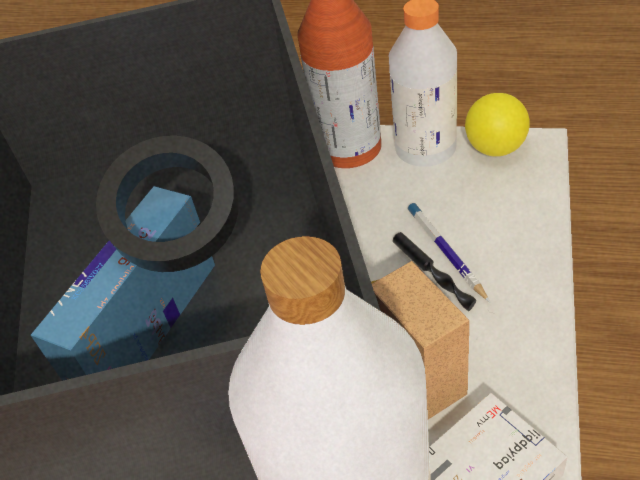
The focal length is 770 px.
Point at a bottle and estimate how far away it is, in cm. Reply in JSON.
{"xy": [327, 379], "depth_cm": 29.9}
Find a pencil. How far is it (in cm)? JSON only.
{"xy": [447, 250], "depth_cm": 67.8}
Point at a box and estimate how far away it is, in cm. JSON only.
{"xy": [123, 297], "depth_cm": 59.1}
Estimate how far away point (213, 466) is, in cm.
52.6
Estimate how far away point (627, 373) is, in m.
1.41
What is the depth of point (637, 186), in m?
1.71
